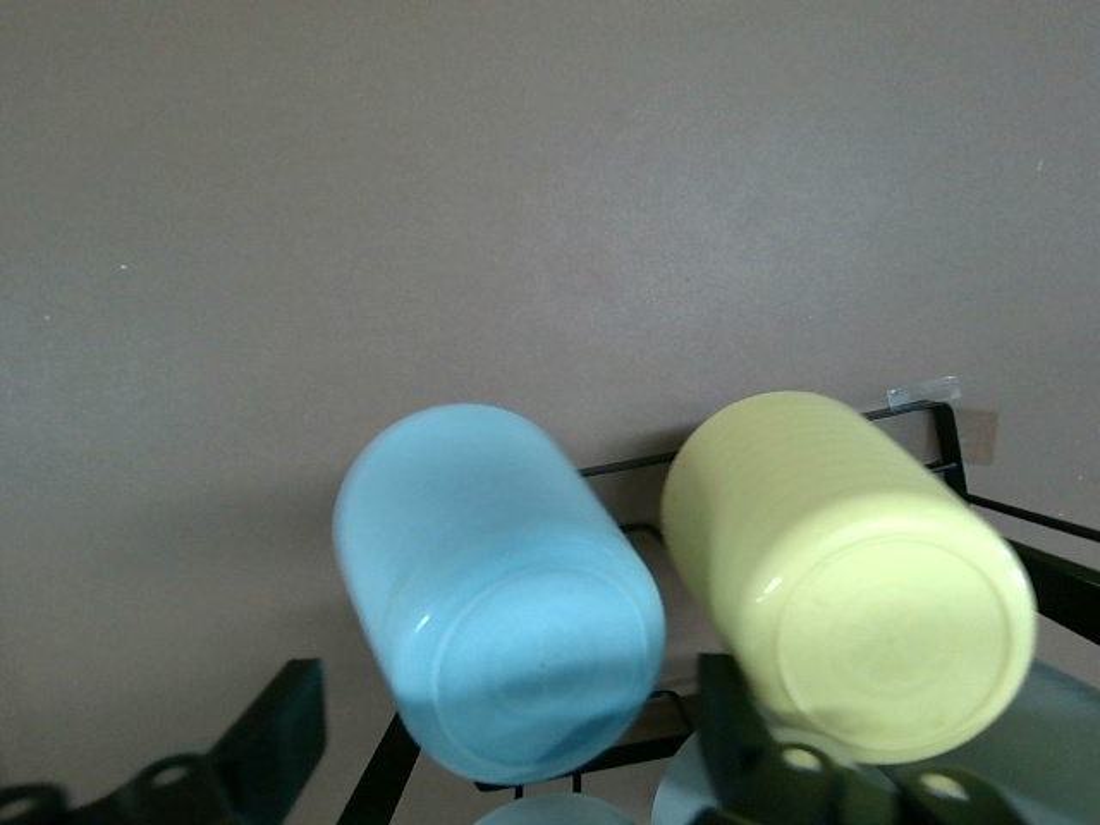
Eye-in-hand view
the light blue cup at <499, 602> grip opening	0.059 meters
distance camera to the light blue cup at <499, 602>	0.131 meters
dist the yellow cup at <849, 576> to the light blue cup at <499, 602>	0.068 meters
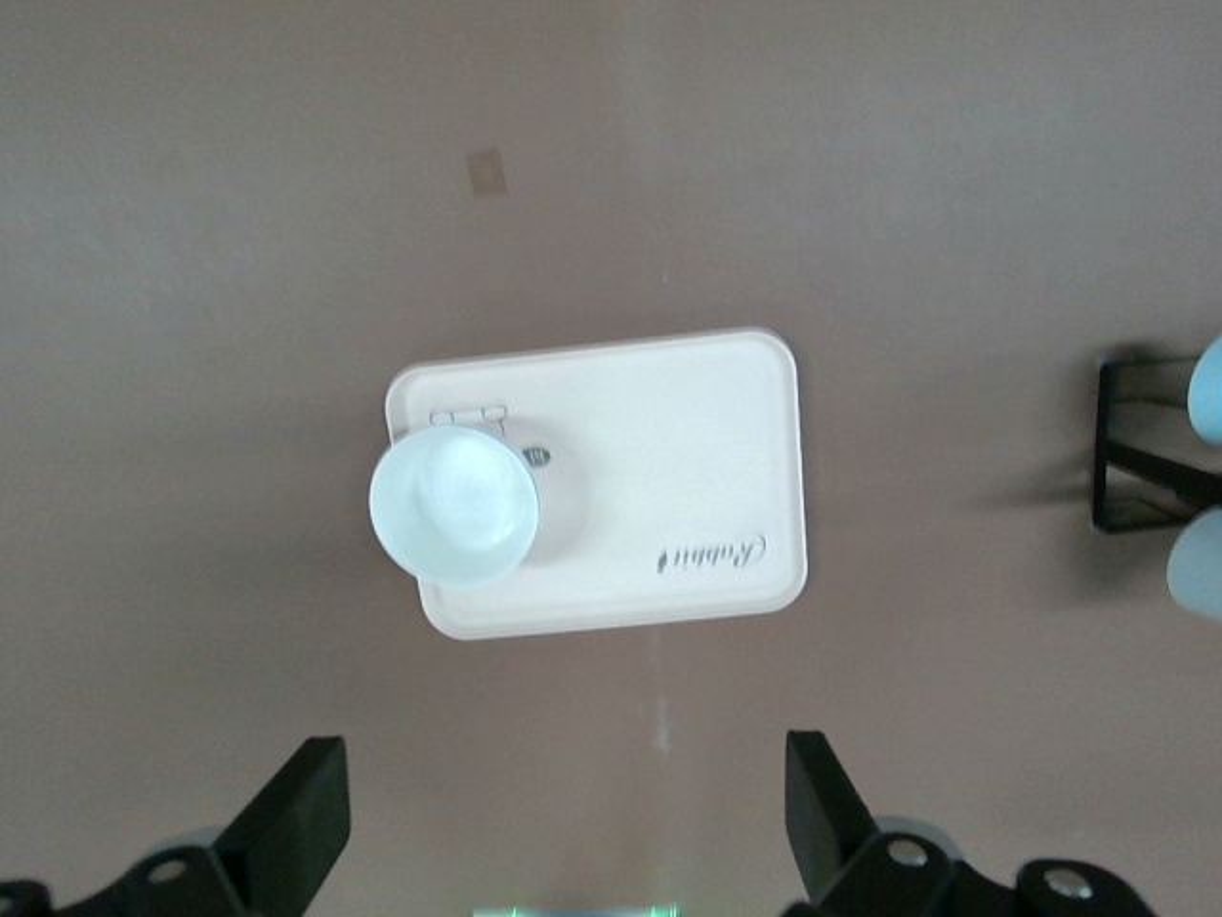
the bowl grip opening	0.120 meters
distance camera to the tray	0.569 meters
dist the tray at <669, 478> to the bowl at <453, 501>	0.165 meters
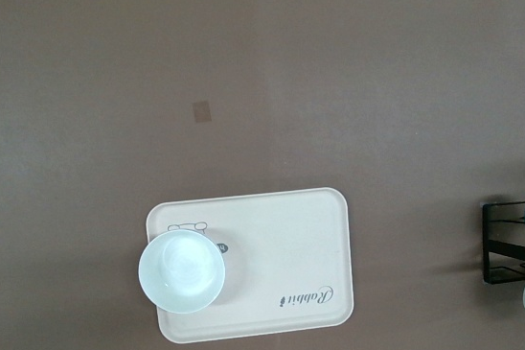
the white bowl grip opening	0.120 meters
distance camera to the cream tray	0.582 meters
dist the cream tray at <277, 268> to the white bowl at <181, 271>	0.147 meters
